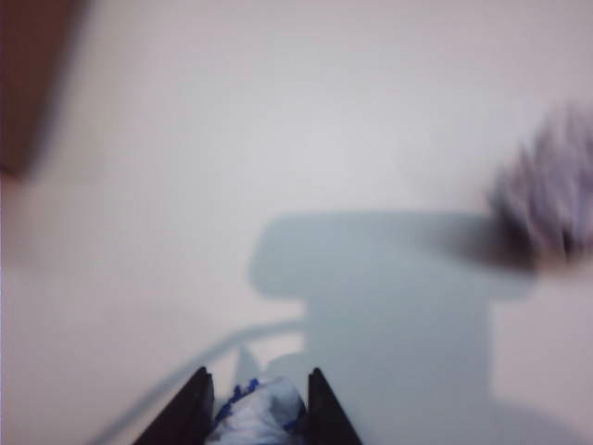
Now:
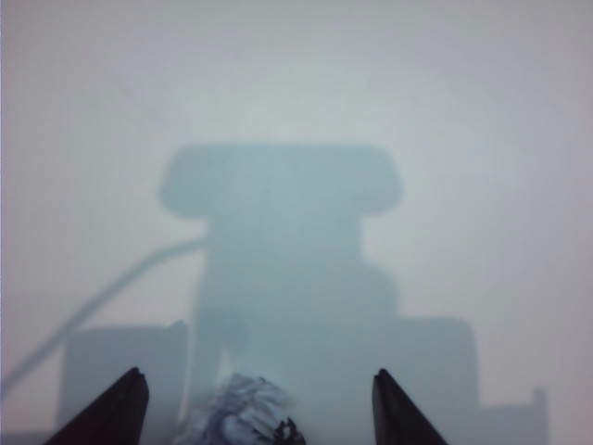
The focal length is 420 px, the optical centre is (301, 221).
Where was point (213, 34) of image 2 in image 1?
out of view
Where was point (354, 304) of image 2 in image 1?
out of view
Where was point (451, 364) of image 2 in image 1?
out of view
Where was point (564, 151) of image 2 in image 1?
out of view
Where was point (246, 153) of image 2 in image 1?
out of view
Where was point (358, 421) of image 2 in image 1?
out of view
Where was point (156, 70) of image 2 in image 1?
out of view
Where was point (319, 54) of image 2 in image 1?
out of view
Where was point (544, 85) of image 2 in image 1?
out of view
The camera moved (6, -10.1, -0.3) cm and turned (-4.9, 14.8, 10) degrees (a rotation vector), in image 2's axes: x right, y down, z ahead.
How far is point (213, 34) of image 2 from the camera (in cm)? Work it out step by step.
Same point in image 1: out of view, so can't triangulate
Depth ≈ 17.0 cm
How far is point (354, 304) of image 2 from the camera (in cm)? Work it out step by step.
Same point in image 1: out of view, so can't triangulate
Depth ≈ 15.6 cm
